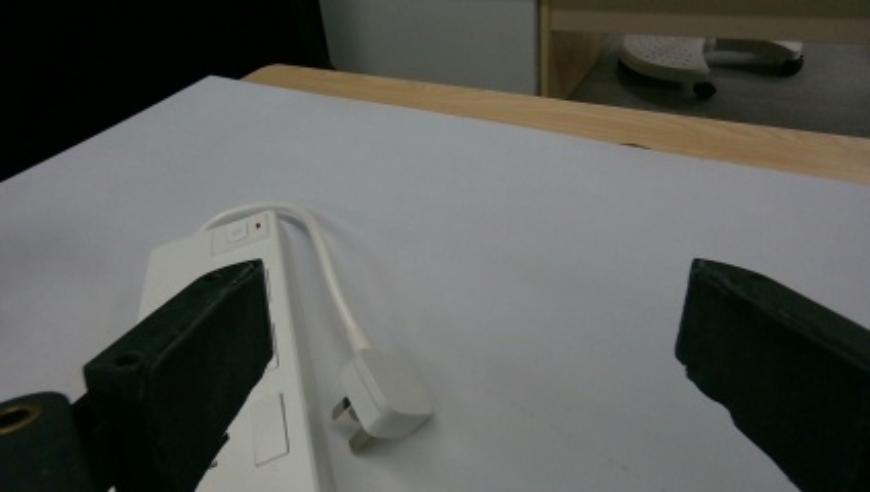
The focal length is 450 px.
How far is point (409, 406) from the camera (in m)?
0.19
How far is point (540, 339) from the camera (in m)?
0.23
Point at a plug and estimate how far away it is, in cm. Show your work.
Pixel: (388, 404)
Opposite edges: (352, 360), (398, 437)
Apparent size = sqrt((398 - 352)^2 + (437 - 360)^2) = 90 px
Real size: about 3.8 cm
Depth = focal length * real size / apparent size = 450 * 3.8 / 90 = 19.0 cm
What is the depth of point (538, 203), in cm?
31.0
